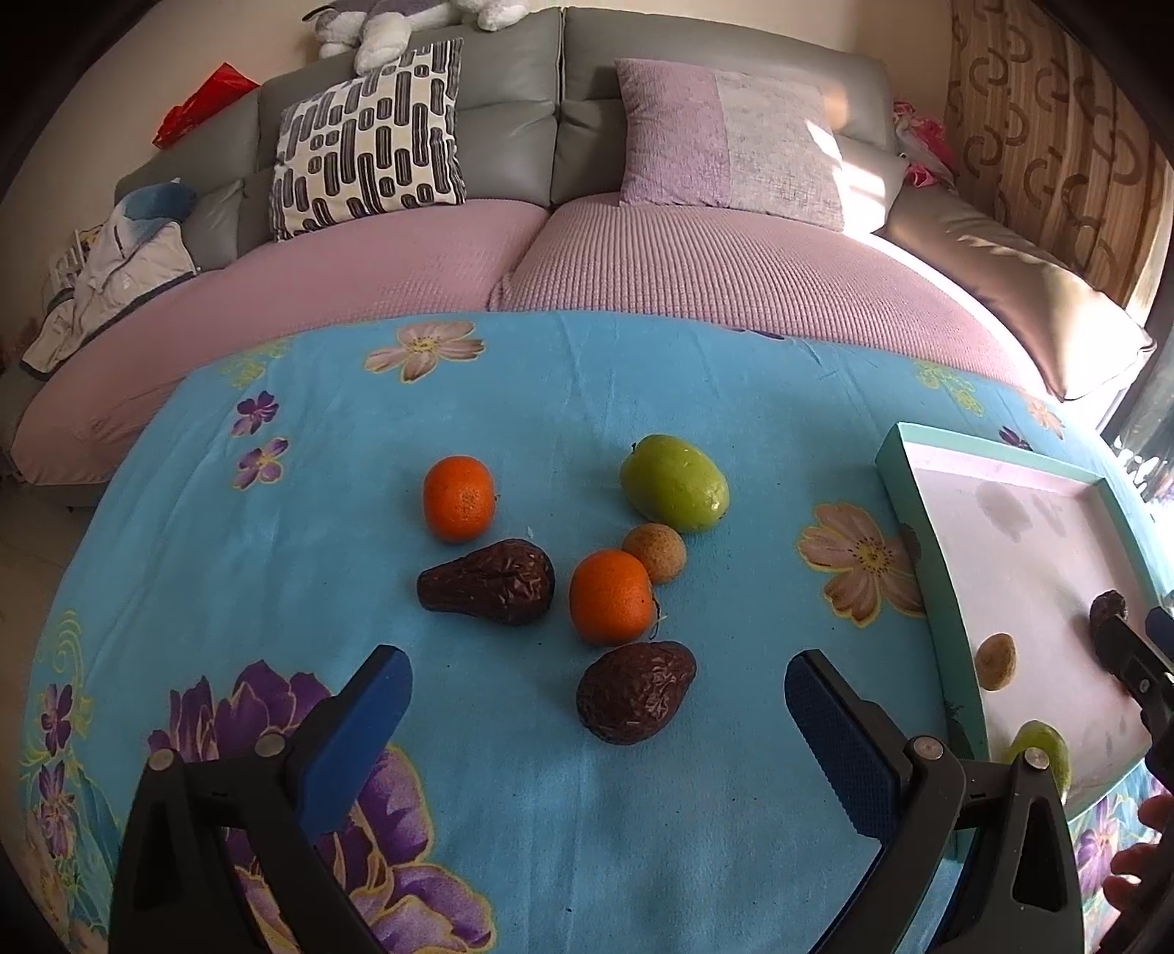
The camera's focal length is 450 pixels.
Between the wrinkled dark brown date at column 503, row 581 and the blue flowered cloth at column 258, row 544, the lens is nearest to the wrinkled dark brown date.
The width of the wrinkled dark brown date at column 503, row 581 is 0.029 metres.
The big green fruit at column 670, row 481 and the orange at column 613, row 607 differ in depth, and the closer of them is the orange.
